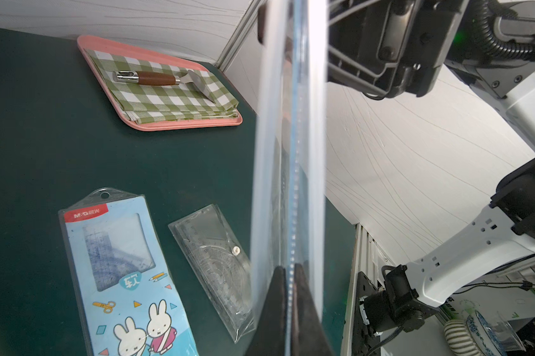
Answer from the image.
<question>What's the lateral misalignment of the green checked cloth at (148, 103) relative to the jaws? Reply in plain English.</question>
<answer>Something like 10.2 in left.</answer>
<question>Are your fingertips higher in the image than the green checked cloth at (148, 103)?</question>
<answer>No.</answer>
